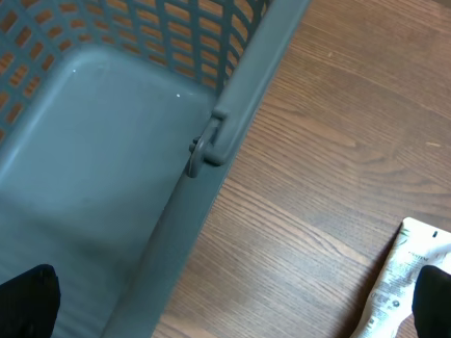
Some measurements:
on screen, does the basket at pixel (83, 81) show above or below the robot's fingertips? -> above
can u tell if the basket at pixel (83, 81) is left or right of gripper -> left
